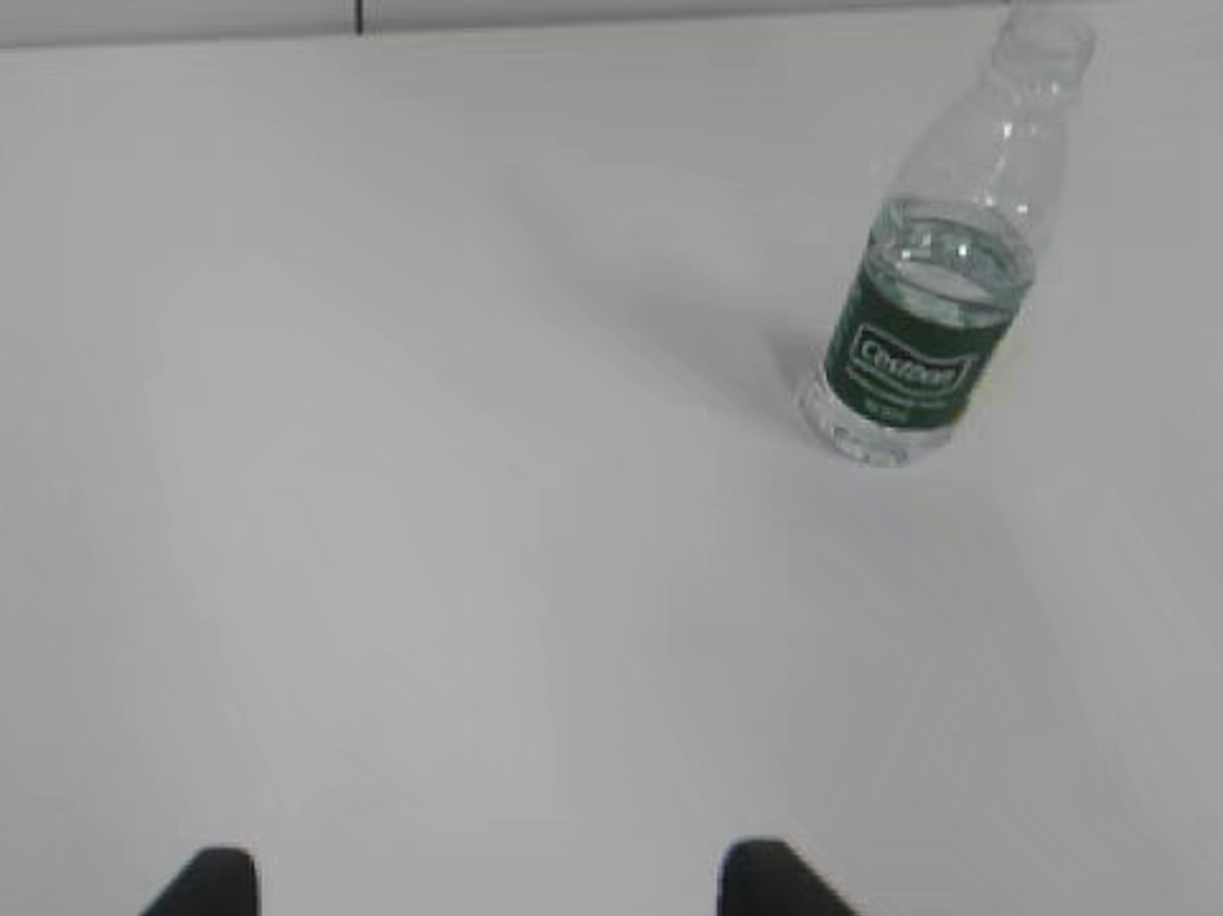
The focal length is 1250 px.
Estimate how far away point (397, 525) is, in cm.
45.5
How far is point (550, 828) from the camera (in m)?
0.383
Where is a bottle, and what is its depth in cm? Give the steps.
Pixel: (962, 227)
Endpoints: (889, 199), (1034, 268)
Size in pixels = sqrt((1034 - 889)**2 + (268 - 199)**2) = 161 px
Actual size ~ 5.3 cm
Depth = focal length * actual size / size in pixels = 1250 * 5.3 / 161 = 41.1 cm
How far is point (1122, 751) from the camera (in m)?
0.412
